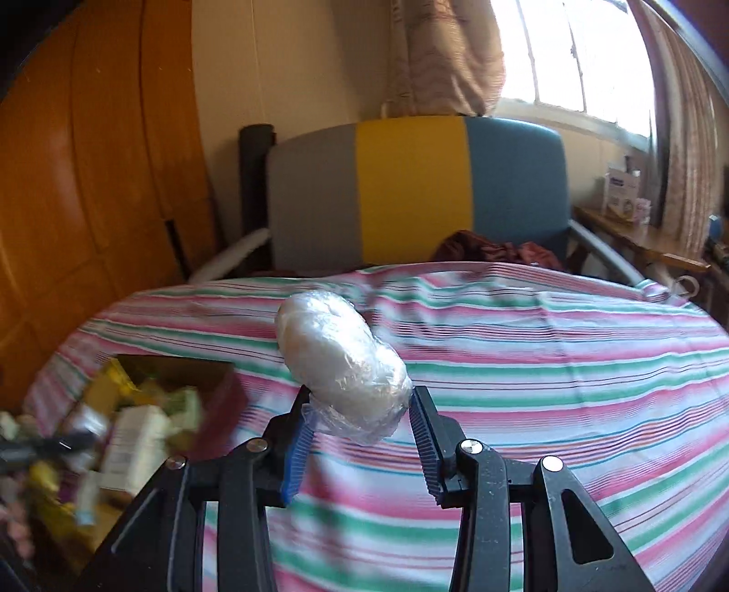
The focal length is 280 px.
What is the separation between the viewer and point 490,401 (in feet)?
0.815

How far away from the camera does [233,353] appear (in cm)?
35.5

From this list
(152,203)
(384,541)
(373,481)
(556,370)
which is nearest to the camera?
(384,541)

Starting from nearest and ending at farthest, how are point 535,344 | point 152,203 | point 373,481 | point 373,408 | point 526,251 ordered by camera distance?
point 373,408 → point 373,481 → point 535,344 → point 526,251 → point 152,203

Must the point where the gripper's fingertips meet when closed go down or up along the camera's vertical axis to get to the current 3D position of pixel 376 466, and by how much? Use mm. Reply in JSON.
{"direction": "down", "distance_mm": 83}

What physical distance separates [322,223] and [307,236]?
0.251ft

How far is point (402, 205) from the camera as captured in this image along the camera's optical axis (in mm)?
862

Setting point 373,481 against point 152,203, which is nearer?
point 373,481

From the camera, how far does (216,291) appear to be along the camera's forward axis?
534mm

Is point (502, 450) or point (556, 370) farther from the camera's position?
point (556, 370)

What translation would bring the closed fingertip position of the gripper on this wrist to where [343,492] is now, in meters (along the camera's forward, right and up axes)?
(0.056, -0.016, -0.096)

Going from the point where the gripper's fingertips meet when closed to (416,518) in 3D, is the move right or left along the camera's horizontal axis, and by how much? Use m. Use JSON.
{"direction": "right", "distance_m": 0.038}

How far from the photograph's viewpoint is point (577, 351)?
0.281 metres

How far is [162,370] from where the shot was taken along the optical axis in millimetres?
298

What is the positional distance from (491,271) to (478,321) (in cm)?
13.3

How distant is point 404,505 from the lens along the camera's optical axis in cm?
17.4

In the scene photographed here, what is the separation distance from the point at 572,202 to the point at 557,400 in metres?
1.178

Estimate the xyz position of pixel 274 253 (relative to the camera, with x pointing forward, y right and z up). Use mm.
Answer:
(1058, -353, 259)

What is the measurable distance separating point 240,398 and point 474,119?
1020 mm

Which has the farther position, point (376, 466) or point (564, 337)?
point (564, 337)

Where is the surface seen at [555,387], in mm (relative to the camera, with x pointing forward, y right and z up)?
(246, 210, -75)

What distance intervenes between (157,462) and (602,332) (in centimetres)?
55.5

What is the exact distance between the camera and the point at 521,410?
0.232m

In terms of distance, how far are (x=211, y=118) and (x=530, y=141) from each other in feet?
4.788

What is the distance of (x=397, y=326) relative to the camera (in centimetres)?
36.2

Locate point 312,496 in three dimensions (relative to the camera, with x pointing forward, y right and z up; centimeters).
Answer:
(18.5, -3.9, -13.9)

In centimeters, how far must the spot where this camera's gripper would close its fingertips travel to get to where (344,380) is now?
4.2
